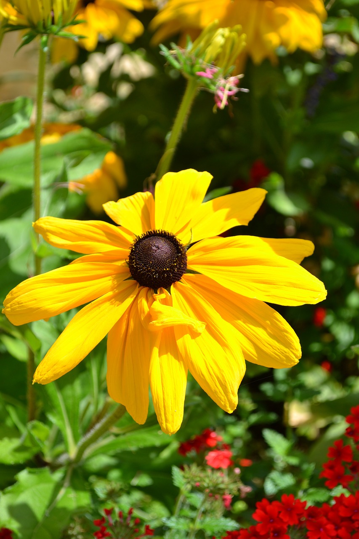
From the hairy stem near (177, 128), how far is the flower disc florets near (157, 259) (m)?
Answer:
0.064 metres
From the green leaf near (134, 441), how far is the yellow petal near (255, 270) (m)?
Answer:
0.101 metres
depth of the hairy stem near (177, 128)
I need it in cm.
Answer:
32.0 centimetres
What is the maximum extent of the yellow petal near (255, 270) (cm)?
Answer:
4.9 centimetres
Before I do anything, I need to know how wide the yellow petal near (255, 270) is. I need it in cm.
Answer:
1.9 centimetres
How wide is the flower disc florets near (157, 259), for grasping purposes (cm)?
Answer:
2.0 centimetres
